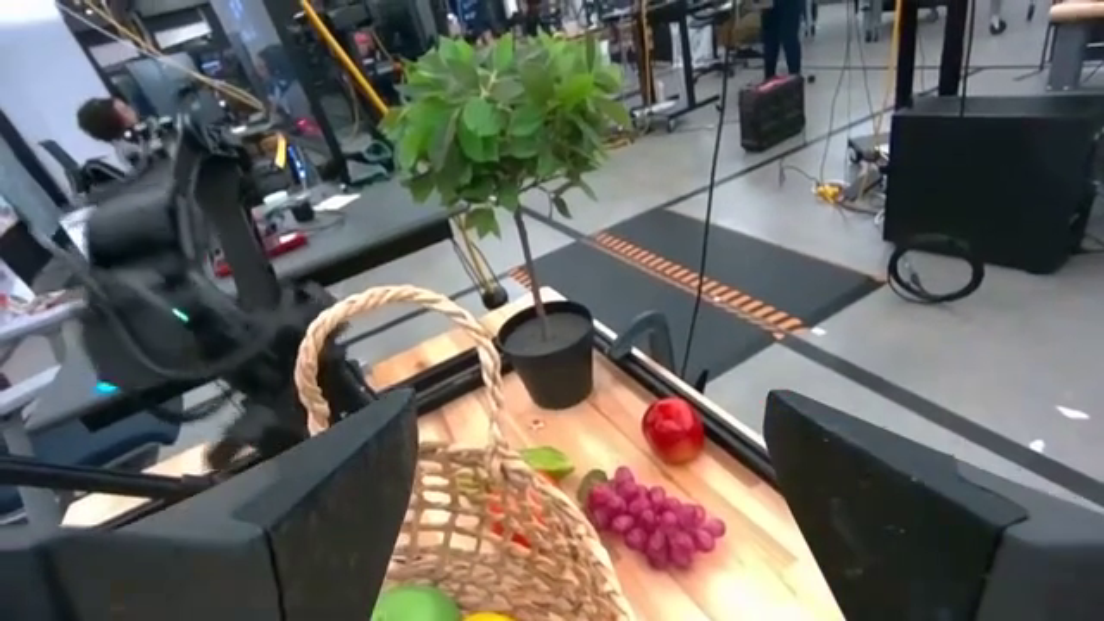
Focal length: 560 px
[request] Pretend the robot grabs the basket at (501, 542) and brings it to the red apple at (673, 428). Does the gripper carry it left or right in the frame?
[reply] Right.
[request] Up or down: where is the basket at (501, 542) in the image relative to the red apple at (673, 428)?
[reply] Down.
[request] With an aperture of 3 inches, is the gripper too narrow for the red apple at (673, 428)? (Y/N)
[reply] N.
